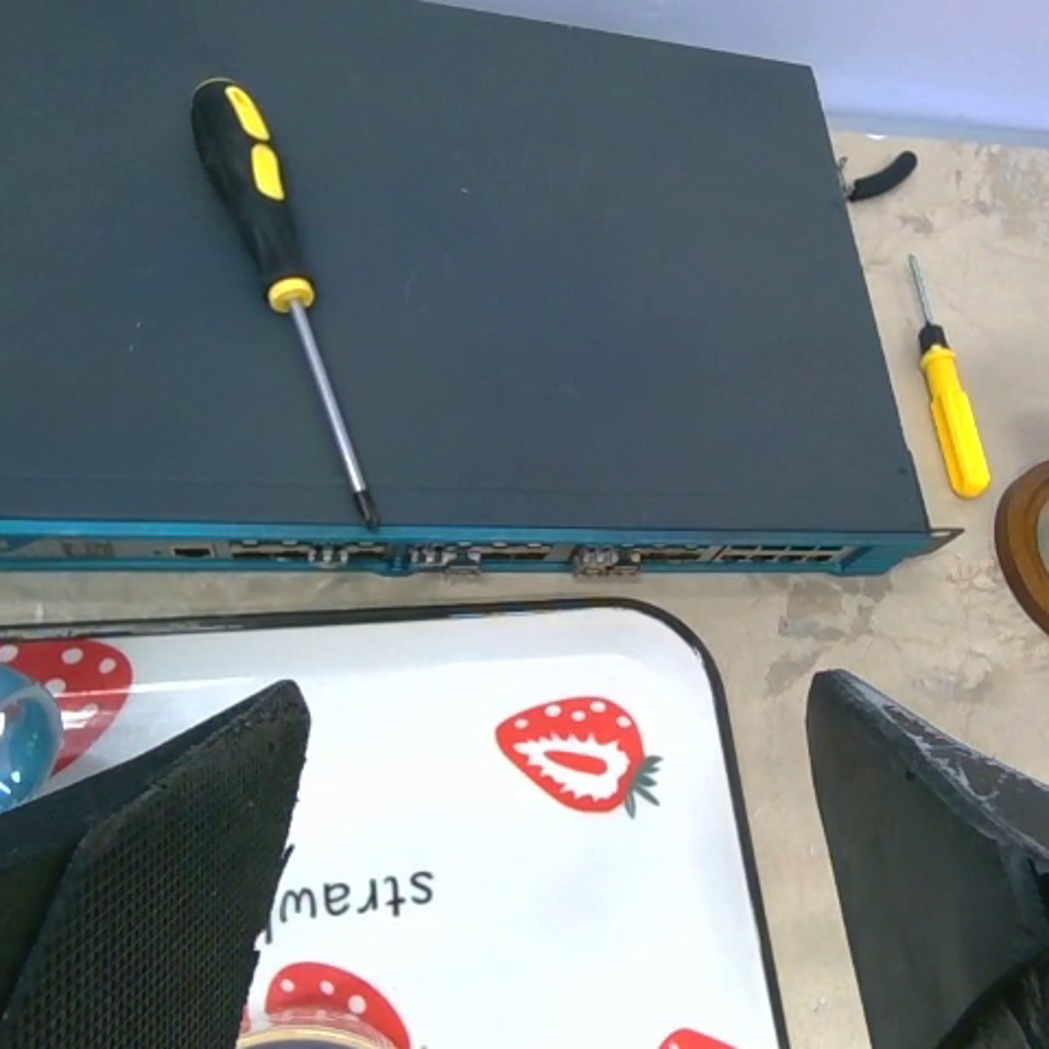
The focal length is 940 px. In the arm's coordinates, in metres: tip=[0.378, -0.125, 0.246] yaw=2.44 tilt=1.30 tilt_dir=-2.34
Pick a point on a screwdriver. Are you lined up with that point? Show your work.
Screwdriver: at (234, 147)
Spot straight below the gripper: (427, 868)
Error right in the image ≈ -0.105 m
Error up in the image ≈ 0.258 m
Image right, in the arm's axes = (cos(yaw), sin(yaw)) = (cos(2.44), sin(2.44)) = (-0.764, 0.645)
Image up, in the arm's axes = (-sin(yaw), cos(yaw)) = (-0.645, -0.764)
Move = error right * image right + error up * image up = -0.105 * (-0.764, 0.645) + 0.258 * (-0.645, -0.764) = (-0.086, -0.265) m
New position = tip + move = (0.378, -0.125) + (-0.086, -0.265) = (0.292, -0.390) m
Length of the move = sqrt((-0.086)^2 + (-0.265)^2) = 0.279 m
Lined up (within 0.02 m)? 0.279 >= 0.02, so no
